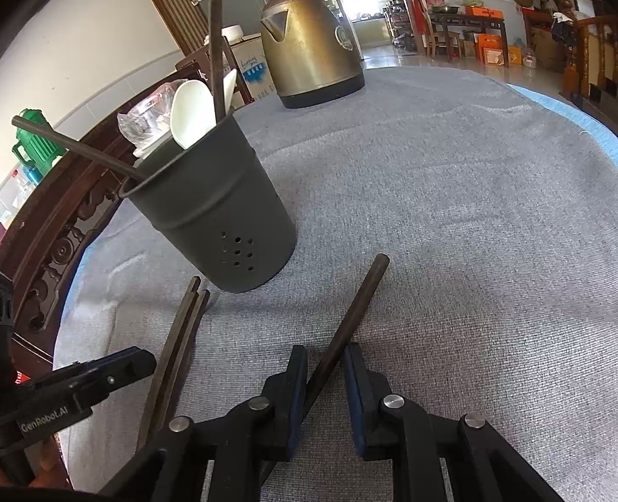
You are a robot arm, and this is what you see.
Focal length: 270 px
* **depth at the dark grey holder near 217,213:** 13.0 cm
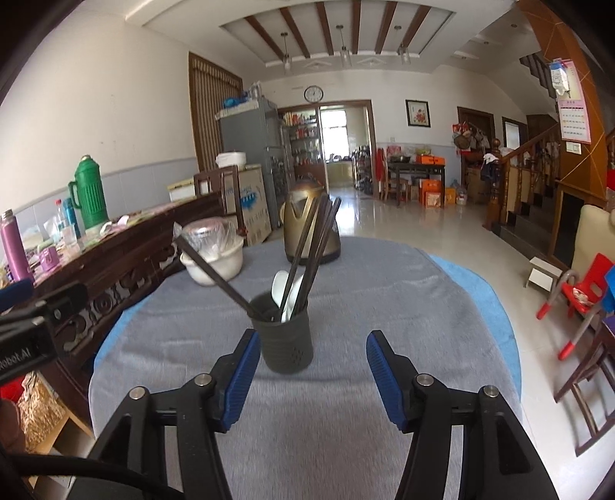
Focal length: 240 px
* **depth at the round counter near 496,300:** 32.9 cm
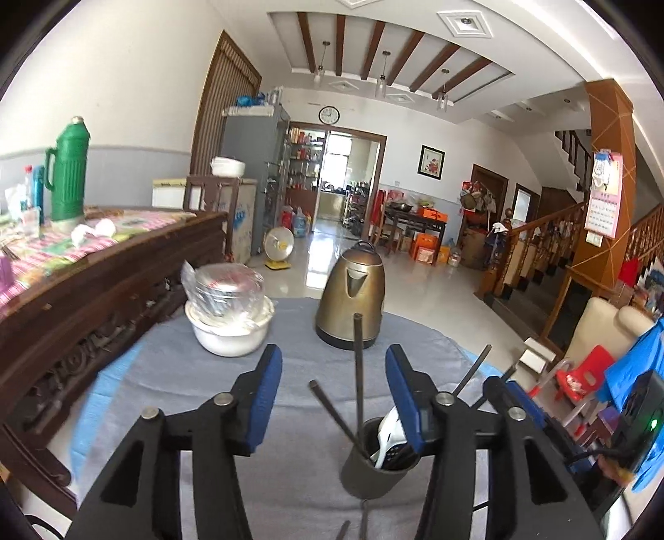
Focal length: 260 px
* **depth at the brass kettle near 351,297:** 51.6 cm
